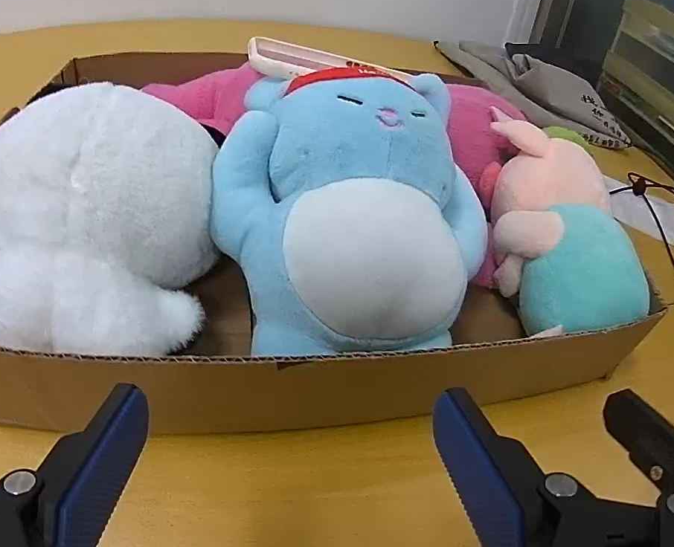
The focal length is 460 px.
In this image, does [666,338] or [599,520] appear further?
[666,338]

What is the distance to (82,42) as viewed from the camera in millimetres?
620

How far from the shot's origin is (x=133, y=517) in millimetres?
186

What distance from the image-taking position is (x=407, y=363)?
0.647 feet

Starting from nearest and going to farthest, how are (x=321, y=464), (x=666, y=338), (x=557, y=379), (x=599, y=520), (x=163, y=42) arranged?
(x=599, y=520), (x=321, y=464), (x=557, y=379), (x=666, y=338), (x=163, y=42)

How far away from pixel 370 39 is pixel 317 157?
0.74m

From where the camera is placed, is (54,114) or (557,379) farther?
(557,379)

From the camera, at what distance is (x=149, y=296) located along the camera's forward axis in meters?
0.21

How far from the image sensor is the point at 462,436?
0.328 feet

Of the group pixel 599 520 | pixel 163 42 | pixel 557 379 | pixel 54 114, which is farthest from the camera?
pixel 163 42

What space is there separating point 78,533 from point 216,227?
7.48 inches

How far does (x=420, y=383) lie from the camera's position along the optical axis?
21.9 cm

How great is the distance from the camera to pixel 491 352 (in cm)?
21.0

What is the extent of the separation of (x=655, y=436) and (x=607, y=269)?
0.15 m

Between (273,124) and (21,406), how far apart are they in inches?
7.94

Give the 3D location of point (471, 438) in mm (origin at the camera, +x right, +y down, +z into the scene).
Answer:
(31, 37, 96)

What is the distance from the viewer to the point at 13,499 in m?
0.06

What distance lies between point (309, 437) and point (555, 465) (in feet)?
0.53

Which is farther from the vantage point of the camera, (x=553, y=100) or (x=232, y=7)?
(x=232, y=7)

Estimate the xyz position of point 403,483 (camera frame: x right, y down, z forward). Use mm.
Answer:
(38, 114, 230)

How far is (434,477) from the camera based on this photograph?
23.5cm

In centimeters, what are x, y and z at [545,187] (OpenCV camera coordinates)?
(14.4, -5.7, 28.7)

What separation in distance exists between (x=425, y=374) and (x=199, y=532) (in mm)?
134
